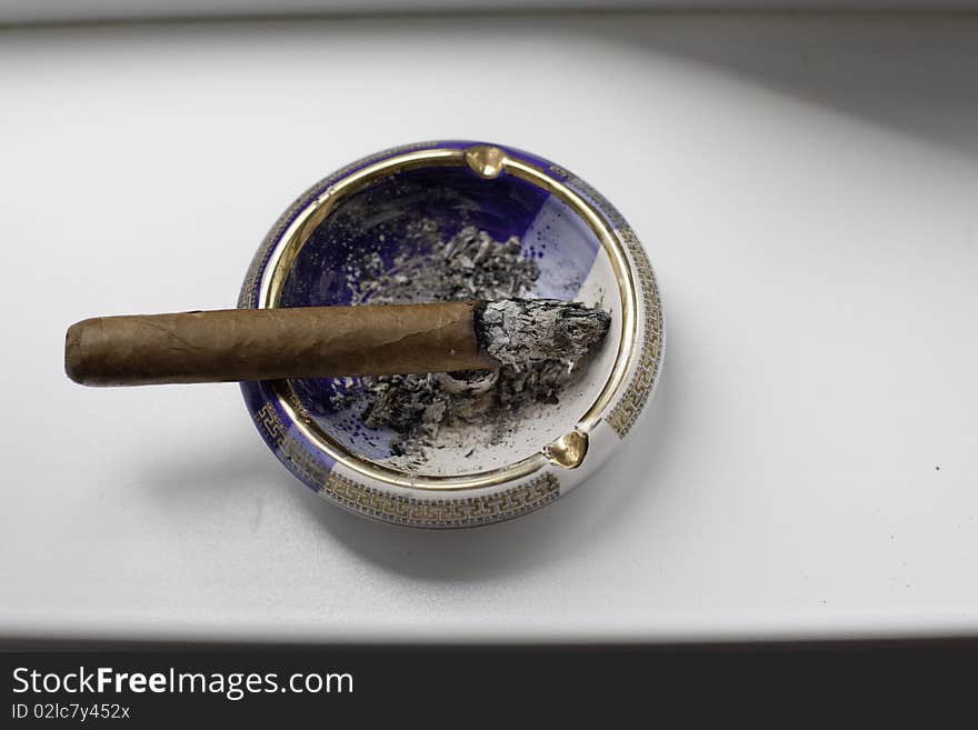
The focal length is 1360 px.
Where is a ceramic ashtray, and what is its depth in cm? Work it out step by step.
Location: (455, 258)
Opposite edges: (348, 508), (558, 168)
Size in pixels = √((558 − 348)² + (508 − 168)²) = 400 px
Real size ≈ 10.6 cm
Depth = focal length × real size ÷ size in pixels = 1360 × 10.6 ÷ 400 = 36.0 cm
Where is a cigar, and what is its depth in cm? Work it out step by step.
Location: (327, 339)
Opposite edges: (65, 352), (607, 326)
Size in pixels = √((607 − 65)² + (352 − 326)²) = 543 px
Real size ≈ 13.4 cm
Depth = focal length × real size ÷ size in pixels = 1360 × 13.4 ÷ 543 = 33.6 cm
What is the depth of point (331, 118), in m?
0.41
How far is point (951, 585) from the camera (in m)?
0.36
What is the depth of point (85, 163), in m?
0.41
